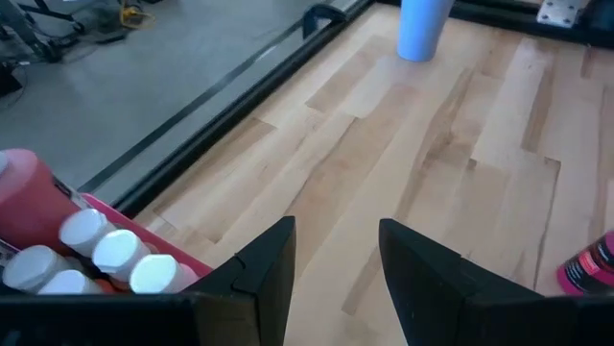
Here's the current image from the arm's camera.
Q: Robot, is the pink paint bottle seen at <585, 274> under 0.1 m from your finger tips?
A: Nope
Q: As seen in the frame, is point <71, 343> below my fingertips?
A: Yep.
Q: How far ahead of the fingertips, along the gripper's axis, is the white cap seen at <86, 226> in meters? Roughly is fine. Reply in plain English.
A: Something like 0.08 m.
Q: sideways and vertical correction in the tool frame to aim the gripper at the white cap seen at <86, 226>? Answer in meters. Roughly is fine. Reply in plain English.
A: You'd move 0.16 m to the left and 0.05 m down.
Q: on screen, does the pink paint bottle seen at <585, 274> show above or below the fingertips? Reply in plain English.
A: In the image, the pink paint bottle seen at <585, 274> is below the fingertips.
